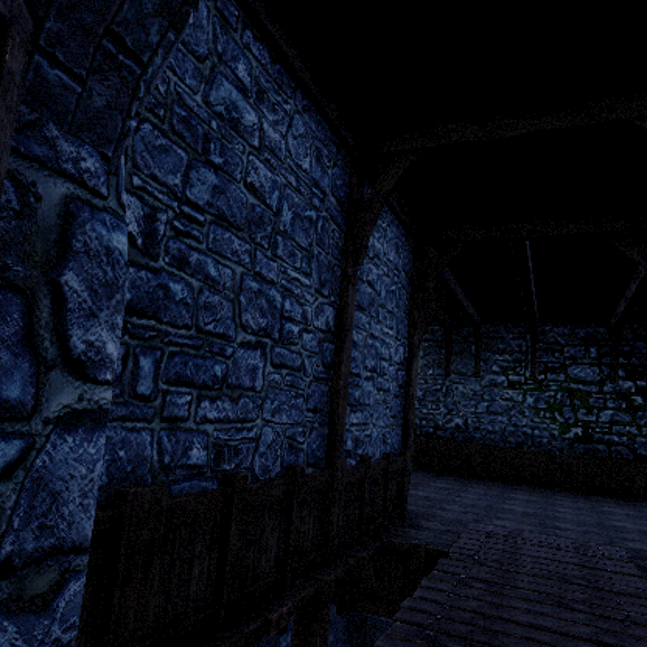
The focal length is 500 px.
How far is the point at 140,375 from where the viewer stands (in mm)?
3048

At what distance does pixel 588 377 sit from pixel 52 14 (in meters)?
16.6

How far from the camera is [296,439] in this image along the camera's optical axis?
16.1 feet

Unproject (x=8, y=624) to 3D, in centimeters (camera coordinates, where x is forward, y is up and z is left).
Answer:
(137, -85, 89)

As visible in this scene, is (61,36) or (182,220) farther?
(182,220)

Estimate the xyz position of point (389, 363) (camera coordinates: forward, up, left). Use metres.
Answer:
(7.73, -0.63, -1.02)

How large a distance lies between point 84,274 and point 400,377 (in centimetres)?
706

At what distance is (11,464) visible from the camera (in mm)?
1387

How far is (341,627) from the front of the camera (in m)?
8.98

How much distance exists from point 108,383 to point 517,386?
15973 mm

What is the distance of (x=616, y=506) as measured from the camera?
1202 cm

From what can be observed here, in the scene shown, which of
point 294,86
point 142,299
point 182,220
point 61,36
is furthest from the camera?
point 294,86

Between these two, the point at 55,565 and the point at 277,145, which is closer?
the point at 55,565

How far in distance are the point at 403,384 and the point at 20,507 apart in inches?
292

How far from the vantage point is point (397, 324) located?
26.5 feet

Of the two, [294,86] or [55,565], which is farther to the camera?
[294,86]

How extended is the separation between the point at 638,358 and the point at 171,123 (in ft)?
51.2

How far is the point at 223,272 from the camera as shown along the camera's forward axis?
382 cm

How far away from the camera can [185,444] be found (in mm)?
3426

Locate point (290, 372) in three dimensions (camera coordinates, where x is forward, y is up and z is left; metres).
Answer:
(4.79, -0.48, 0.33)

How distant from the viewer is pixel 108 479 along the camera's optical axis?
2.82 meters

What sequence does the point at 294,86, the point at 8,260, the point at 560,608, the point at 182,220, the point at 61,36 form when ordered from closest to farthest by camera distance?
the point at 8,260
the point at 61,36
the point at 182,220
the point at 560,608
the point at 294,86

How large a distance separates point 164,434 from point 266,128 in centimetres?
274
